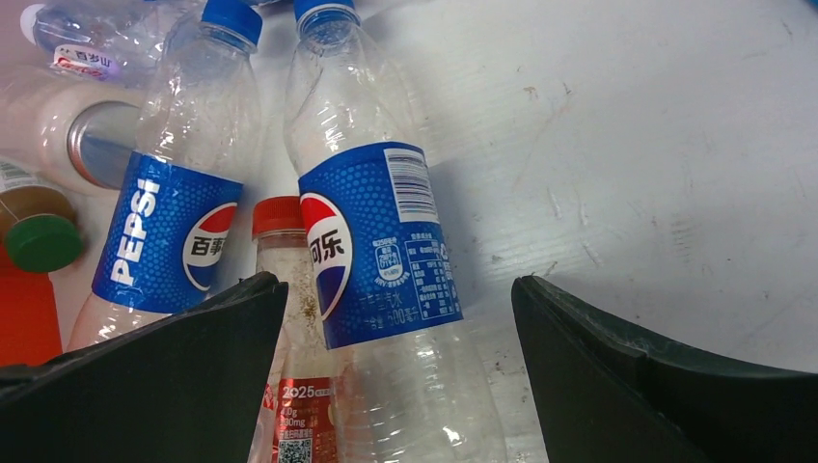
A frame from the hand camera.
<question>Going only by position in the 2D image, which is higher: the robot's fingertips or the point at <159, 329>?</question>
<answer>In the 2D image, the robot's fingertips appear higher than the point at <159, 329>.</answer>
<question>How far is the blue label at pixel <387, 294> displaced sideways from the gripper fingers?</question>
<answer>From here, 4 mm left.</answer>
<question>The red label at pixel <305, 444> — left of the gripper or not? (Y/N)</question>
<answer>Y</answer>
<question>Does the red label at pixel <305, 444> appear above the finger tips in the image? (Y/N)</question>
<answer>N.</answer>
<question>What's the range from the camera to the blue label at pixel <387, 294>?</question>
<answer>Estimated at 152 mm.</answer>
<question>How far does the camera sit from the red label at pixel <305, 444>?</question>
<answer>Estimated at 167 mm.</answer>
